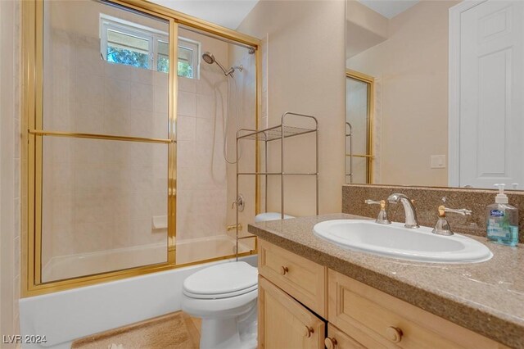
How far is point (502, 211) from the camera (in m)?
0.689
